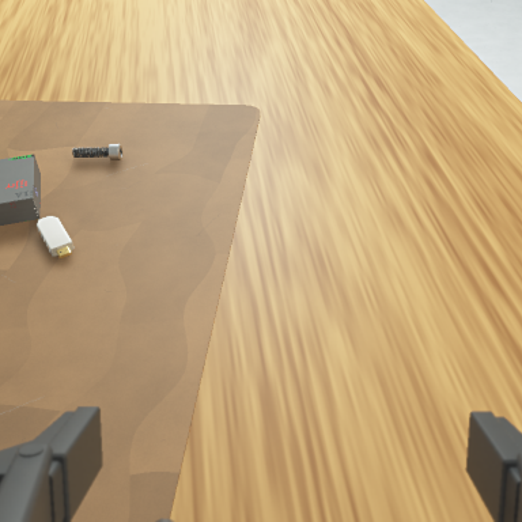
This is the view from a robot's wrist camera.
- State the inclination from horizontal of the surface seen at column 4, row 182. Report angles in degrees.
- about 0 degrees
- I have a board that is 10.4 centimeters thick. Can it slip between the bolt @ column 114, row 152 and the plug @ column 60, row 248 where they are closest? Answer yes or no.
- no
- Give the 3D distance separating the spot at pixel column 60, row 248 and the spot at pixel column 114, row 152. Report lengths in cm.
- about 10.8 centimeters
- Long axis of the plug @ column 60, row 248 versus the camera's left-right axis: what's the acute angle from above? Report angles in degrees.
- about 59 degrees
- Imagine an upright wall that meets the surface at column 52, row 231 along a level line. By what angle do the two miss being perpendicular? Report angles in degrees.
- about 1 degree
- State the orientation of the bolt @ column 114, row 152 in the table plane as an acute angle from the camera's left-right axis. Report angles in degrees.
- about 1 degree
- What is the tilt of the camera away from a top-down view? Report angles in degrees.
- about 49 degrees
